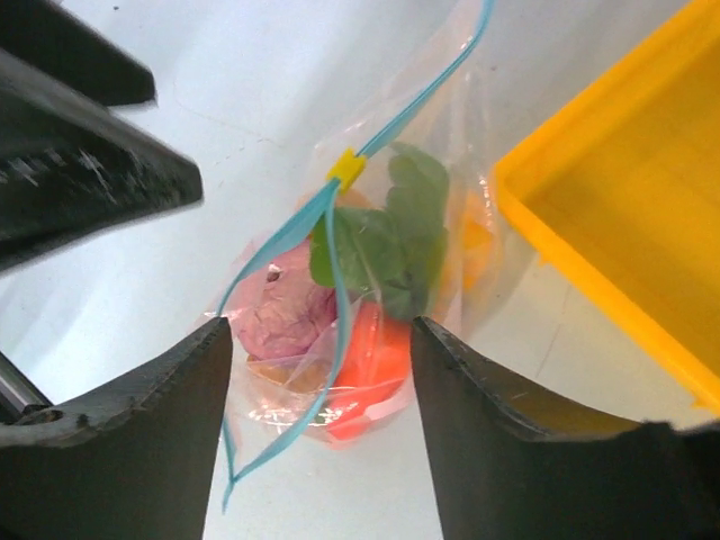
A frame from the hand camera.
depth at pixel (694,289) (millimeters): 338
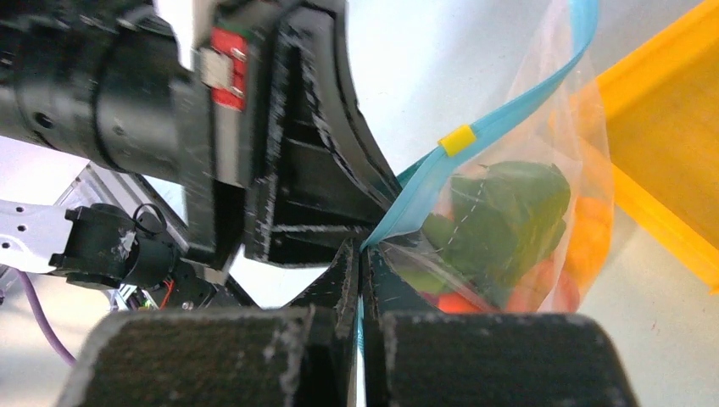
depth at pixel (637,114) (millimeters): 362
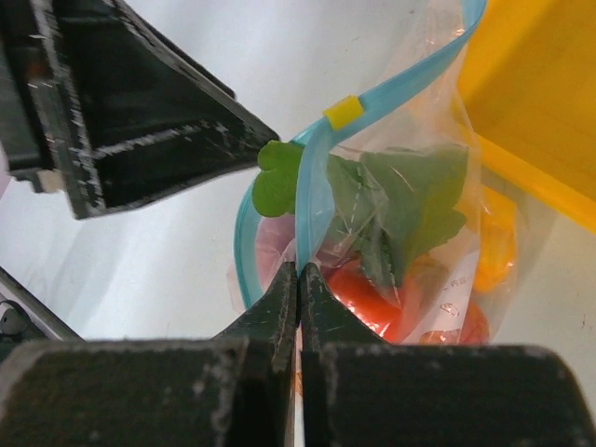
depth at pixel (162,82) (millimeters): 141
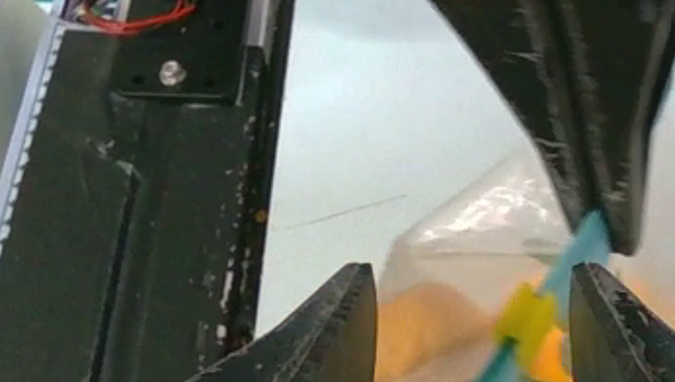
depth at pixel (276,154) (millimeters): 489
